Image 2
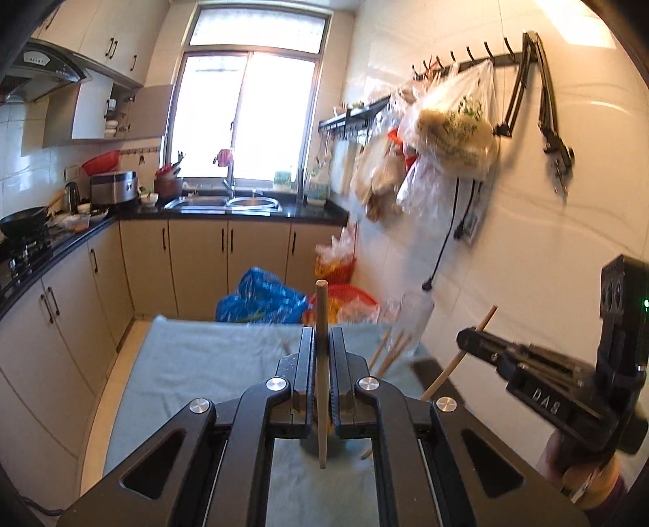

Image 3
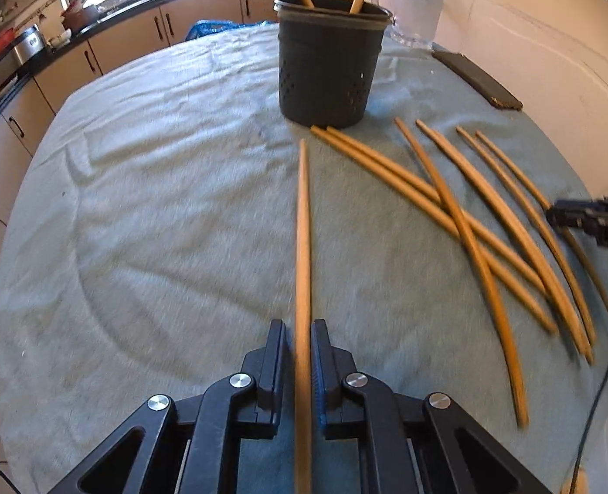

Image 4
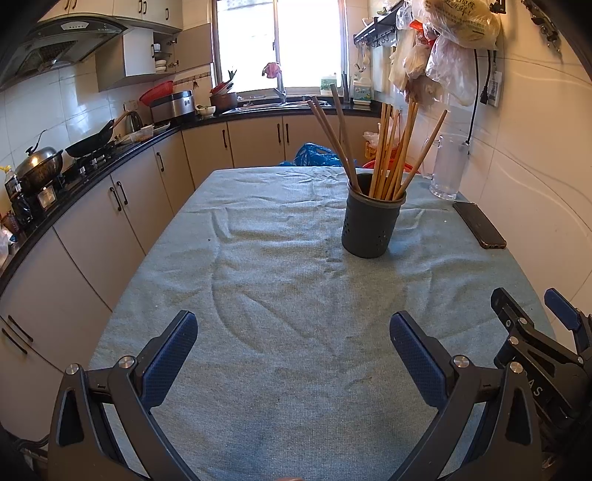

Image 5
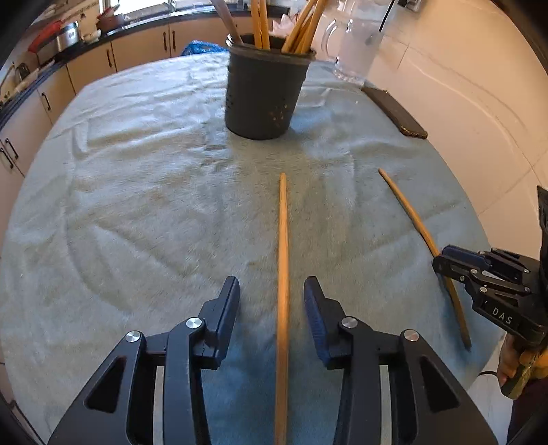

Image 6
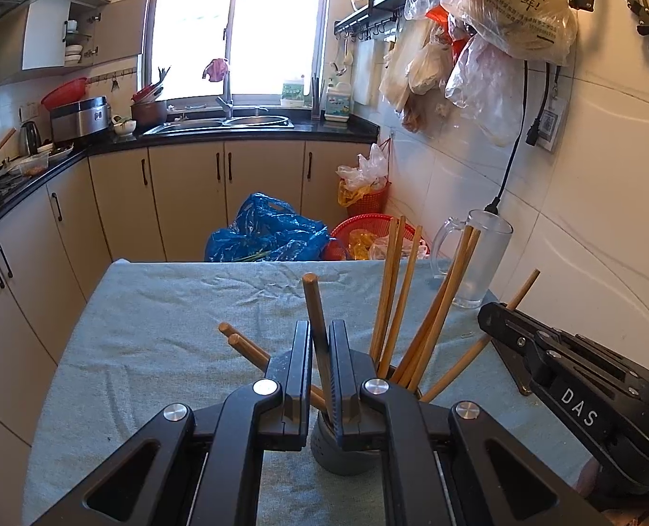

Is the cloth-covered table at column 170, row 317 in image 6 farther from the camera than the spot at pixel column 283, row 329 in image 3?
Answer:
yes
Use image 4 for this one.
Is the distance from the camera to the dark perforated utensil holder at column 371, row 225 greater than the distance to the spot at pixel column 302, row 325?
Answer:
yes
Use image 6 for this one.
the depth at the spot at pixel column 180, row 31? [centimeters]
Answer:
around 122.6 centimetres
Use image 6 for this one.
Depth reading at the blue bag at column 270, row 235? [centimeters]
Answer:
around 79.8 centimetres
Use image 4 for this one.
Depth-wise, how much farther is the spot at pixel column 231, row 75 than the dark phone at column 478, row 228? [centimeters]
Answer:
around 99.8 centimetres
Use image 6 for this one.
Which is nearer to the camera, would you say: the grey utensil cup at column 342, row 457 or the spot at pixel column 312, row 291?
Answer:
the spot at pixel column 312, row 291
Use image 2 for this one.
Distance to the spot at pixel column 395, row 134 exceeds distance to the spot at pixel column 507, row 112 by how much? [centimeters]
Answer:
around 36.7 centimetres
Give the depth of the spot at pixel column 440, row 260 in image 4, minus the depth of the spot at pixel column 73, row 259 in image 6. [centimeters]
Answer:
-63.6 centimetres
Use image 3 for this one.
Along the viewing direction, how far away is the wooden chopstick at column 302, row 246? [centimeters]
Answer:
around 14.7 centimetres
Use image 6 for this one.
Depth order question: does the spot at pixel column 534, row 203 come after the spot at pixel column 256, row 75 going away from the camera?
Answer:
no
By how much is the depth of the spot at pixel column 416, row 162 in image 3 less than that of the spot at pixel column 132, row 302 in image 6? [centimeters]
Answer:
18.4 centimetres
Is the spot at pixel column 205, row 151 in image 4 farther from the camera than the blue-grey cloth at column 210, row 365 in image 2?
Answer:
yes
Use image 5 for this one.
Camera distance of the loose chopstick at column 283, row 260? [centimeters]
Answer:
around 14.7 centimetres
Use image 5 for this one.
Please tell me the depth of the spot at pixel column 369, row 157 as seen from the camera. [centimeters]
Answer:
around 22.7 centimetres
